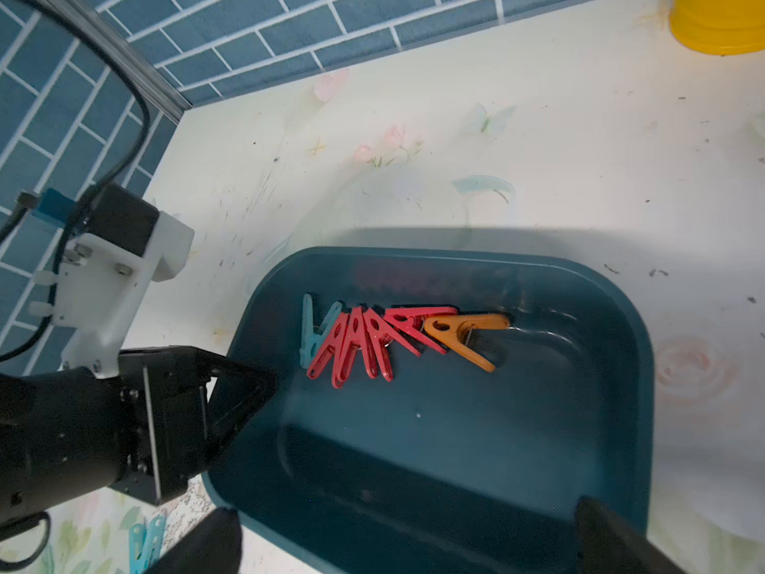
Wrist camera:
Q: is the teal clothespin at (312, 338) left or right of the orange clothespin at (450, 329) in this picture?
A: Left
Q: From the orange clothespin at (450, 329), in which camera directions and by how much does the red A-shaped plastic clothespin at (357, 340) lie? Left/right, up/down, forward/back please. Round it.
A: 3 inches left / 0 inches down / 1 inch forward
